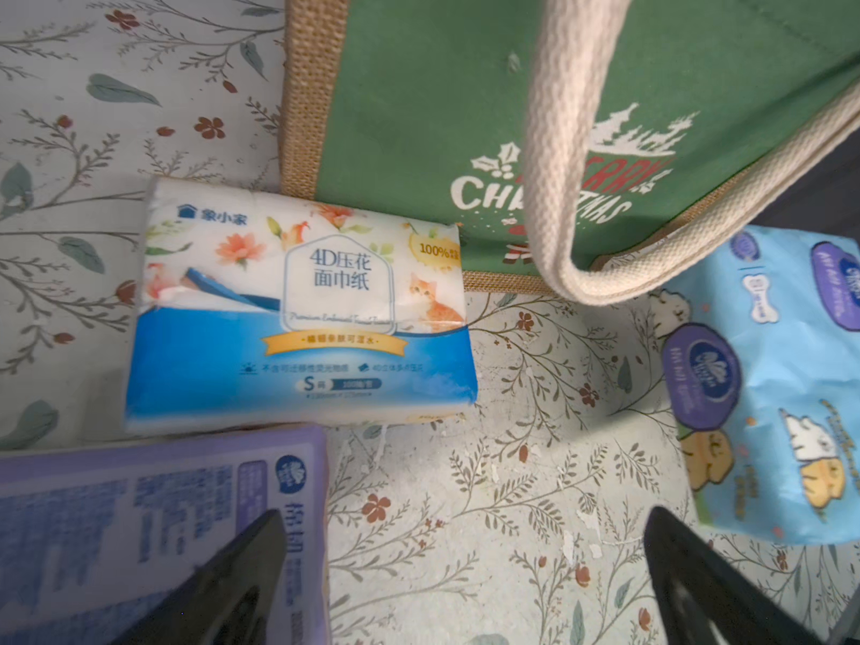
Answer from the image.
how far sideways is the canvas bag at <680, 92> from the tool tip
In millimeters, please. Format: JSON Positive means right.
Answer:
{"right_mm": 74}
Right or left: which way to slide the gripper toward the cartoon-printed pack at <773, 330>? Format: JSON
Answer:
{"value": "right"}
Tool tip moves 30 mm along its heading. Still short of the canvas bag afterwards? Format: JSON
Answer:
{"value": true}
What's the approach distance from the fingertips to the cartoon-printed pack at <773, 330> in millimeters? Format: JSON
Answer:
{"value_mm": 81}
From the wrist camera's point of view, how high or low is the canvas bag relative to the gripper's aim in millimeters? Format: JSON Count up as positive.
Answer:
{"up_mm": 98}
